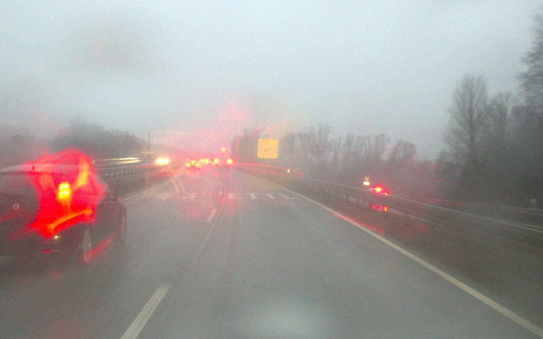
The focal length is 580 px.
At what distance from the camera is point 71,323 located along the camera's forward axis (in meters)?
5.73

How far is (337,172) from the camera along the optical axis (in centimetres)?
7573

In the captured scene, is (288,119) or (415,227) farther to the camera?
(288,119)

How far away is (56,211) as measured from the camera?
23.1 feet

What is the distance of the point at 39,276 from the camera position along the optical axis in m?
6.72

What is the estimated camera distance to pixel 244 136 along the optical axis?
227ft

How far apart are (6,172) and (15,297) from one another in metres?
1.40

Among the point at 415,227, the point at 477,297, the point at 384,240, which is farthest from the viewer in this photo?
the point at 415,227

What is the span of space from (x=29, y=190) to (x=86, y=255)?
81.6 inches

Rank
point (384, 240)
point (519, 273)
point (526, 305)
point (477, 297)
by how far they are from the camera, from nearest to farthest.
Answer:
point (526, 305) < point (477, 297) < point (519, 273) < point (384, 240)

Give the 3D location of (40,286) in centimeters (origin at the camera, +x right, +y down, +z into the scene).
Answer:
(-269, 130, 676)

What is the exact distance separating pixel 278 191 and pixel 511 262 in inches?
2380

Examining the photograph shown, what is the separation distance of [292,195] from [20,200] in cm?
6293

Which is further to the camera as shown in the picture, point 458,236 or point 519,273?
point 458,236

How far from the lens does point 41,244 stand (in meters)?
6.76

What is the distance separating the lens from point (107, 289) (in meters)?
6.82

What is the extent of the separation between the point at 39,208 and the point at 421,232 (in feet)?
27.1

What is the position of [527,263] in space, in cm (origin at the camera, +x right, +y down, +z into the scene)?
(394, 138, 887)

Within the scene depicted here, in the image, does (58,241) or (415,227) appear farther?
(415,227)

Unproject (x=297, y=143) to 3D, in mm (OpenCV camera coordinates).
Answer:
(3065, -2971, 69396)

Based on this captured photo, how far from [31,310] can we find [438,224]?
9669mm

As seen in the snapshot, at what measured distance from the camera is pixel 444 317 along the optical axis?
598 cm

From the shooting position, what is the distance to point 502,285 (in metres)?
7.20
